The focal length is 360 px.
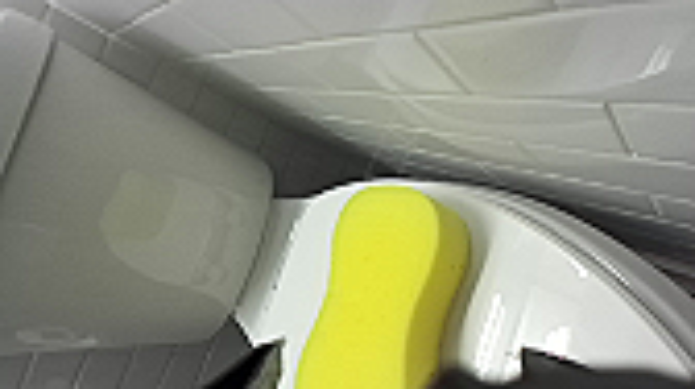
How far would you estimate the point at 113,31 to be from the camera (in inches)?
20.74

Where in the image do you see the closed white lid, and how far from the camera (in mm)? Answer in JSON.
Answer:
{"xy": [539, 300], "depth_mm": 278}

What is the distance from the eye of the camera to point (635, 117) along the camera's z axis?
8.09 inches

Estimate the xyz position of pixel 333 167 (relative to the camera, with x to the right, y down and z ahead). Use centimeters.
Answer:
(-1.1, -7.2, 86.1)

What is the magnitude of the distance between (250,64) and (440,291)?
0.32m

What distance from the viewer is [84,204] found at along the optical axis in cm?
42.3

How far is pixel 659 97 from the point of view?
0.18m

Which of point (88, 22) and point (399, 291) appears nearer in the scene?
point (399, 291)

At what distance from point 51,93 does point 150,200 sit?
0.16 meters

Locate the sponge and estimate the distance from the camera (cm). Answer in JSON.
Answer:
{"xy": [386, 279], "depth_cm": 30.8}

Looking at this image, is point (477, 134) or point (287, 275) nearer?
point (477, 134)

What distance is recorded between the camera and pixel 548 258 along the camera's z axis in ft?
0.93

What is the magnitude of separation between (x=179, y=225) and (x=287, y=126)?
0.33 m

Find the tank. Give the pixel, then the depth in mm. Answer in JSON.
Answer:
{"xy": [126, 217], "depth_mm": 458}

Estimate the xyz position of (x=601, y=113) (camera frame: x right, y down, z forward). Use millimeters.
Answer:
(158, -50, 214)

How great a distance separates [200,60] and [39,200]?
0.25 m

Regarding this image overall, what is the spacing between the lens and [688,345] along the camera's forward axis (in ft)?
0.74

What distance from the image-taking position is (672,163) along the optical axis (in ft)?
0.78

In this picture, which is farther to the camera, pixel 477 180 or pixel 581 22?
pixel 477 180

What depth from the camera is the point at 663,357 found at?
0.22m
